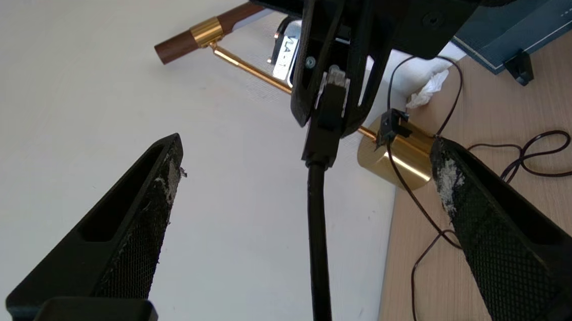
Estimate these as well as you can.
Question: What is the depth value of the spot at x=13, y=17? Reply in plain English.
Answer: The camera is 48.6 cm from the spot at x=13, y=17.

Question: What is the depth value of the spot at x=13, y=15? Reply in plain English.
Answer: The camera is 48.7 cm from the spot at x=13, y=15.

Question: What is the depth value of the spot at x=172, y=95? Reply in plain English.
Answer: The camera is 54.8 cm from the spot at x=172, y=95.

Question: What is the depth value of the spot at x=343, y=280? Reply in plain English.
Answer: The camera is 53.1 cm from the spot at x=343, y=280.

